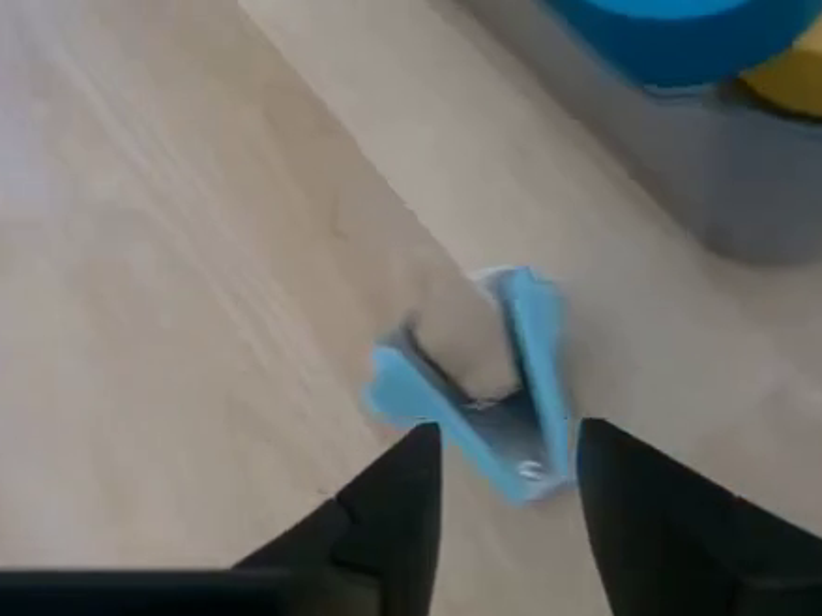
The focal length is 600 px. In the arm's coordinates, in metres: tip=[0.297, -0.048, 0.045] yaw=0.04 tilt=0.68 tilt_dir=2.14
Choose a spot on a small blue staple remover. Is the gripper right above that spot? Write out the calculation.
Small blue staple remover: pixel (543, 367)
Spot straight below the gripper: (558, 448)
Error right in the image ≈ -0.001 m
Error up in the image ≈ 0.020 m
Image right, in the arm's axes = (cos(yaw), sin(yaw)) = (cos(0.04), sin(0.04)) = (0.999, 0.040)
Image up, in the arm's axes = (-sin(yaw), cos(yaw)) = (-0.040, 0.999)
Move = error right * image right + error up * image up = -0.001 * (0.999, 0.040) + 0.020 * (-0.040, 0.999) = (-0.002, 0.020) m
New position = tip + move = (0.297, -0.048) + (-0.002, 0.020) = (0.295, -0.028) m
Length of the move = sqrt((-0.002)^2 + 0.020^2) = 0.02010 m
Lined up (within 0.02 m)? 0.02010 >= 0.02, so no
